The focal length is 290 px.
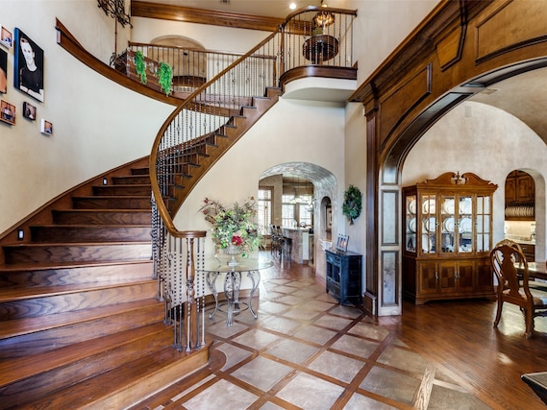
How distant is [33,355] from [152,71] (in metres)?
5.33

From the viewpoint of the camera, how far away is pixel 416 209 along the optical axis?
15.3ft

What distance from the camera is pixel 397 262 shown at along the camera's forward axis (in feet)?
13.8

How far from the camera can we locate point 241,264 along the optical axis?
4.14 meters

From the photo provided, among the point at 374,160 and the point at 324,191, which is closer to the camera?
the point at 374,160

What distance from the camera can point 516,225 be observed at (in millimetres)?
7214

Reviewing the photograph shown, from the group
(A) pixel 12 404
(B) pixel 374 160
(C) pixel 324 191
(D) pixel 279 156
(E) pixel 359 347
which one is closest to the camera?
(A) pixel 12 404

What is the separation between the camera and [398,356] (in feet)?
9.57

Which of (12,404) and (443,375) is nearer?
(12,404)

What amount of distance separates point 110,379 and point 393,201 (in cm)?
382

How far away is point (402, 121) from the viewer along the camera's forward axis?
11.6ft

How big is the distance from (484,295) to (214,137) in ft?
17.2

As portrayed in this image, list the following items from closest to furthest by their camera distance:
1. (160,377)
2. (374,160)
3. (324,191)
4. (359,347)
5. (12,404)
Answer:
(12,404) < (160,377) < (359,347) < (374,160) < (324,191)

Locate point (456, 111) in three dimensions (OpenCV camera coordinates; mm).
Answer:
(3203, -1633, 5026)

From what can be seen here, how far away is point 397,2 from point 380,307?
396 cm

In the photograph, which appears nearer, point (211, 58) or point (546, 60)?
point (546, 60)

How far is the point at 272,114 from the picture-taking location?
5.33 metres

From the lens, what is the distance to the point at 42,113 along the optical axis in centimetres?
358

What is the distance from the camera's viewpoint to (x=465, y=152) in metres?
5.10

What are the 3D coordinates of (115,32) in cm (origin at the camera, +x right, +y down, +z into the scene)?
(-320, -352, 600)

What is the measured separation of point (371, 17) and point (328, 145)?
2.09 m

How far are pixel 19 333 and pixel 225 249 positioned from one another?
7.65ft

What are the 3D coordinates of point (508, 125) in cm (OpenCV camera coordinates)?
(428, -146, 521)
